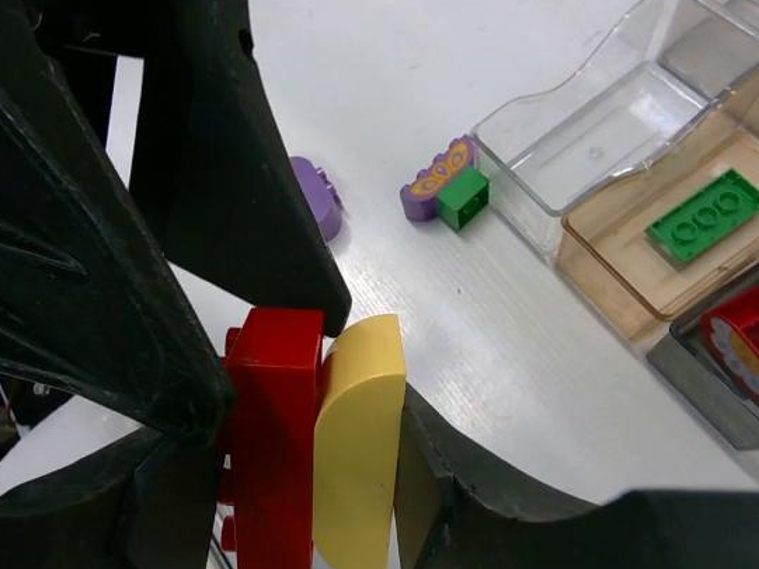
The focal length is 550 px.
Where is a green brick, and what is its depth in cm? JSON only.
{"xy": [463, 198], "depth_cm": 36.5}
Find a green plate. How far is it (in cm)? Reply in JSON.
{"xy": [706, 215], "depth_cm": 34.2}
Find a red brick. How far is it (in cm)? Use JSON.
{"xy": [274, 453], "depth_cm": 12.3}
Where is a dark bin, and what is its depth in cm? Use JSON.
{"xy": [695, 369], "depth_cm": 28.3}
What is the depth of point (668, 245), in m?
0.34
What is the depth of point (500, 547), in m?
0.05
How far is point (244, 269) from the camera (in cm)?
15.1
